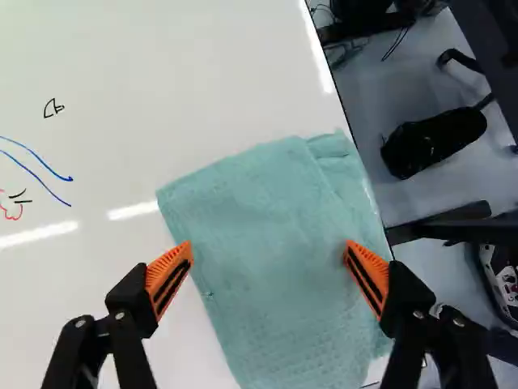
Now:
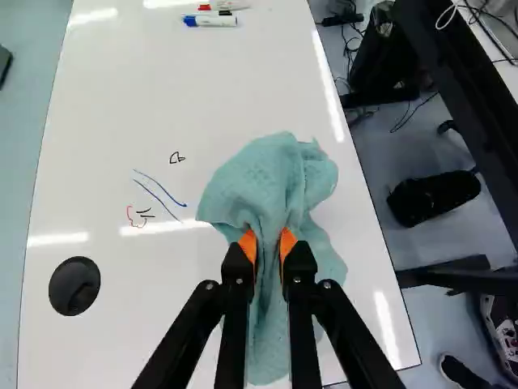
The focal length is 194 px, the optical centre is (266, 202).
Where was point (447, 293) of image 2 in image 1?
[443, 245]
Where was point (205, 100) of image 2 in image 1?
[90, 13]
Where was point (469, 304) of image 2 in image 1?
[468, 253]
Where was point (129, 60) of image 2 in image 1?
out of view
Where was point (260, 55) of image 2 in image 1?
out of view
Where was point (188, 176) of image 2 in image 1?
[70, 133]
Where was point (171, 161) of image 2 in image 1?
[46, 114]
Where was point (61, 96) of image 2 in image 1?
out of view
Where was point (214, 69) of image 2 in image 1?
out of view
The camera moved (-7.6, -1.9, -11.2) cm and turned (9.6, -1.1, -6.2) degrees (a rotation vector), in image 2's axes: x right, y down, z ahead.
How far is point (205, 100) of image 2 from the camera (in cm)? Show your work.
Match in image 1: (90, 13)
Lens distortion: too large to triangulate
Depth ≈ 39.2 cm
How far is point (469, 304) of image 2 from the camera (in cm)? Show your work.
Match in image 1: (468, 253)
Lens distortion: too large to triangulate
Depth ≈ 99.3 cm
